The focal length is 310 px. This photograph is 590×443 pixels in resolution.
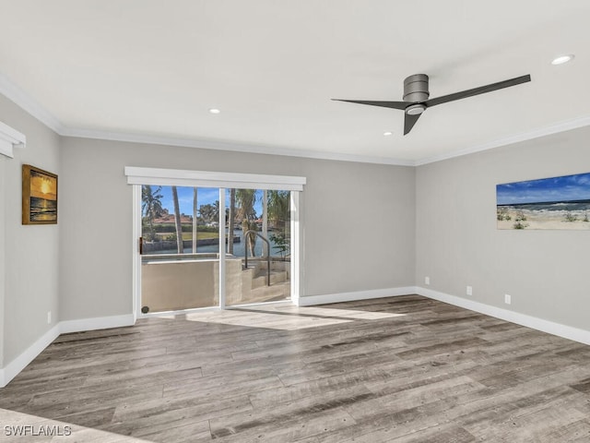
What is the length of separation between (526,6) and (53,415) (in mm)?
3863

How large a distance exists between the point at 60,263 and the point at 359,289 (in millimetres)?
4271

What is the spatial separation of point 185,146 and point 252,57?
2487 mm

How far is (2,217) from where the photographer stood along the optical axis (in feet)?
8.26

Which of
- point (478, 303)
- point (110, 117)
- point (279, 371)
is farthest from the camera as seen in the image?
point (478, 303)

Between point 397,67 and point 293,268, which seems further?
point 293,268

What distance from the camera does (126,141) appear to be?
405cm

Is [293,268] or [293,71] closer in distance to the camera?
[293,71]

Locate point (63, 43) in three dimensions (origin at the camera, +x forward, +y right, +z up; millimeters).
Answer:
(1995, -1473, 1128)

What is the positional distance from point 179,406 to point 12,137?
8.30 ft

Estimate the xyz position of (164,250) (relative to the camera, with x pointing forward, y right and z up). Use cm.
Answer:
(445, -185, -41)

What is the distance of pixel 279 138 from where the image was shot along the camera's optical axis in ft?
13.9

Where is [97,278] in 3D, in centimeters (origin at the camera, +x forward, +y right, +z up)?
(392, -247, -71)

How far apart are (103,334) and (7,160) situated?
2.18 meters

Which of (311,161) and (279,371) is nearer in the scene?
(279,371)

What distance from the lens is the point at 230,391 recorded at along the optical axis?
2.52 metres

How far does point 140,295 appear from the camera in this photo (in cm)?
434

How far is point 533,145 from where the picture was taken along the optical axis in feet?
12.9

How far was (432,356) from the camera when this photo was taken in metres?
3.15

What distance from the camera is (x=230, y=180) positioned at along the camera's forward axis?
4.55 m

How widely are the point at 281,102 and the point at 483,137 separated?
2876 mm

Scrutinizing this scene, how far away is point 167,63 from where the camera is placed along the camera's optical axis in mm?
2236

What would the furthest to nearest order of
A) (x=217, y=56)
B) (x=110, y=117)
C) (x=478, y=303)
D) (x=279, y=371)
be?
(x=478, y=303) → (x=110, y=117) → (x=279, y=371) → (x=217, y=56)
